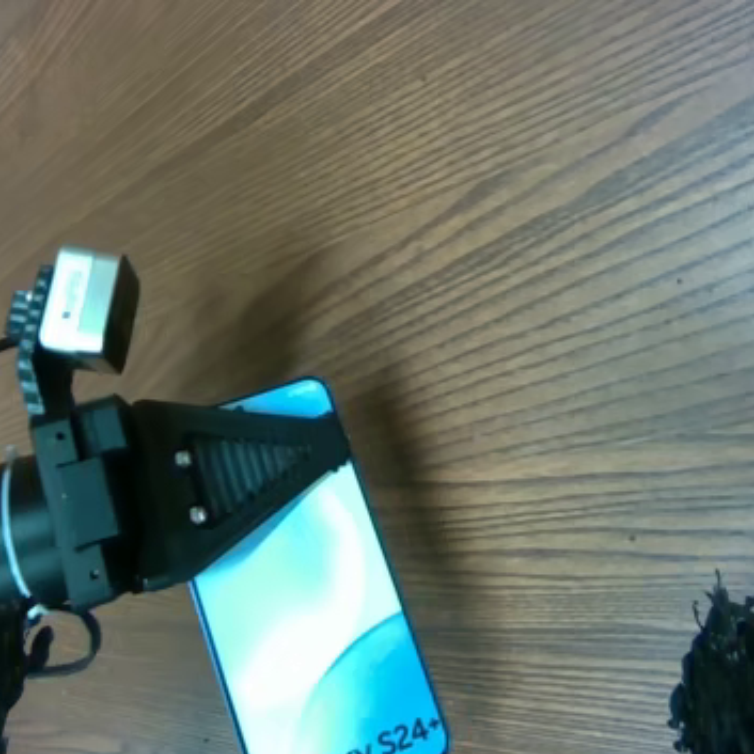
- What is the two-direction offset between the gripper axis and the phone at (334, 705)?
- 1.2 centimetres left and 15.2 centimetres down
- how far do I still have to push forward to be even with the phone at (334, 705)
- about 11.8 centimetres
